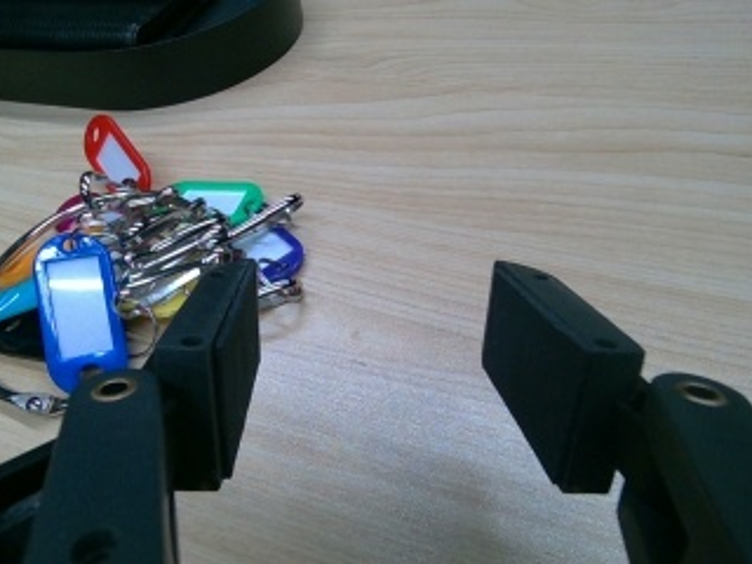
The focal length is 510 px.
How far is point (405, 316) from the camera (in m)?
0.155
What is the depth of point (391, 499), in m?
0.121
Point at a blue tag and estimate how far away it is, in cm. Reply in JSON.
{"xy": [83, 334], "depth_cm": 14.4}
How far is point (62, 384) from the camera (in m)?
0.144
